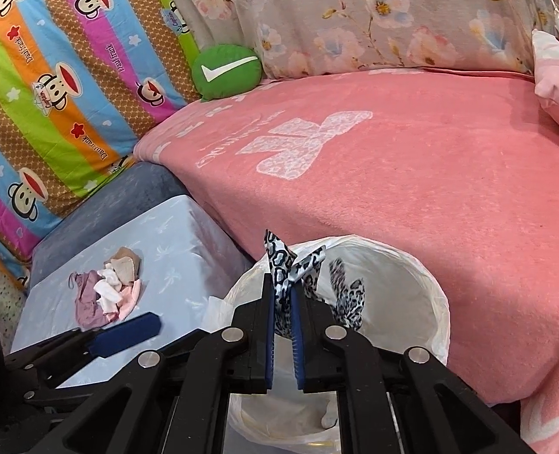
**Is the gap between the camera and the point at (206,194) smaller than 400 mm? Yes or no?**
No.

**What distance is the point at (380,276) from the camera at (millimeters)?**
322

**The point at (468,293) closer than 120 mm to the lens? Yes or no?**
No.

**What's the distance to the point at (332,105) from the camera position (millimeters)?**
614

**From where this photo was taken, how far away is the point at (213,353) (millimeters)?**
70

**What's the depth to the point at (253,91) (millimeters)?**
1026

